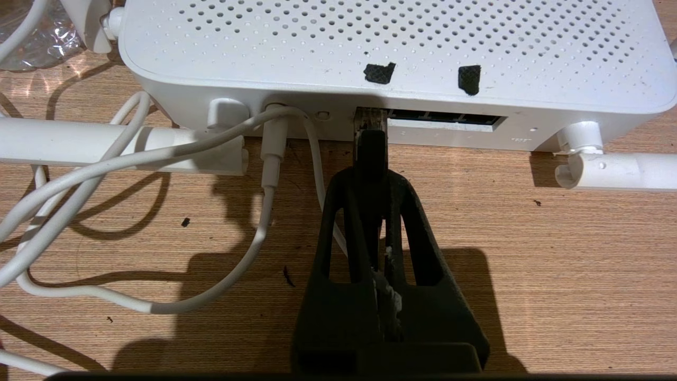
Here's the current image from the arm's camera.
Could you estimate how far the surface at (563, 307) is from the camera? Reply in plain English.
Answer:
12.7 centimeters.
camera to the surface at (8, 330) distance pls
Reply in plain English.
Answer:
It's 11.2 centimeters away.
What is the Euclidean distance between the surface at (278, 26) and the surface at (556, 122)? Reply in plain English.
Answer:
roughly 10.4 centimeters
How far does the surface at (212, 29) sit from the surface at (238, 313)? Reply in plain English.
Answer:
Straight line: 9.6 centimeters.
